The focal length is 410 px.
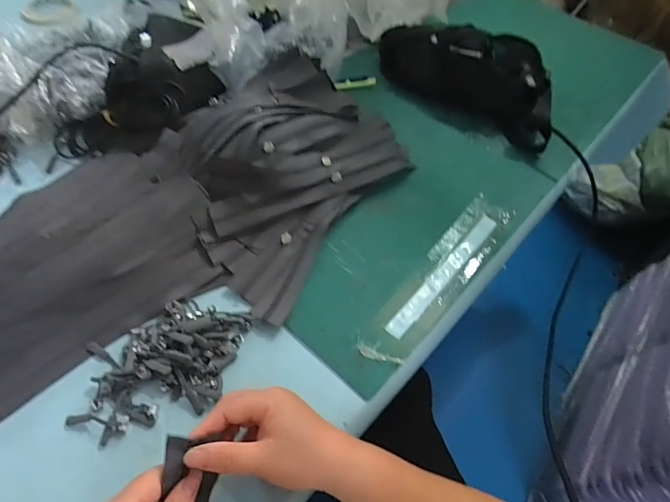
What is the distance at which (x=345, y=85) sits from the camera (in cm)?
66.3

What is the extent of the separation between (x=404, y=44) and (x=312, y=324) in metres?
0.479

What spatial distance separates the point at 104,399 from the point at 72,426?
3.3cm

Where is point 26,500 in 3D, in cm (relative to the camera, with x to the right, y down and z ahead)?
(-25.4, 20.5, 33.6)

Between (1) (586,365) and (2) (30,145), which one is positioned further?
(1) (586,365)

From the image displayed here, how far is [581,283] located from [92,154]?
1407mm

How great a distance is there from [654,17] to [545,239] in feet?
2.355

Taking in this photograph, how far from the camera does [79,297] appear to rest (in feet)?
1.328

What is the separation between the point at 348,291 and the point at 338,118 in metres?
0.247

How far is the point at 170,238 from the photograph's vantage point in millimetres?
445

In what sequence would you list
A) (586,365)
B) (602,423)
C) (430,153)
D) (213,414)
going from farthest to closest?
(586,365) → (602,423) → (430,153) → (213,414)

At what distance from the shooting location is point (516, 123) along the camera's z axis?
0.610 meters

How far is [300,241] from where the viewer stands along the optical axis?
485 millimetres

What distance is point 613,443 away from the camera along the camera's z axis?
0.835 m

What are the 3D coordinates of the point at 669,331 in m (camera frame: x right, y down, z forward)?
(0.718, 0.174, 0.879)

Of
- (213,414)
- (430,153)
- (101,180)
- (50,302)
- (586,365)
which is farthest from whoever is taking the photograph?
(586,365)

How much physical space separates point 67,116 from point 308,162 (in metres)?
0.324

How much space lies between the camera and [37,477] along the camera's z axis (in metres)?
0.345

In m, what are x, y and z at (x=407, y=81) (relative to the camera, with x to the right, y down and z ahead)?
(0.120, -0.279, 0.674)

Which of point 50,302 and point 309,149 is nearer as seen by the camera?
point 50,302

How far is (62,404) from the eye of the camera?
377 millimetres

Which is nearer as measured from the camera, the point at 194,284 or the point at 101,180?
the point at 194,284

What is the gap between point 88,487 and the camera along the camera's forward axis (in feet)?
1.133
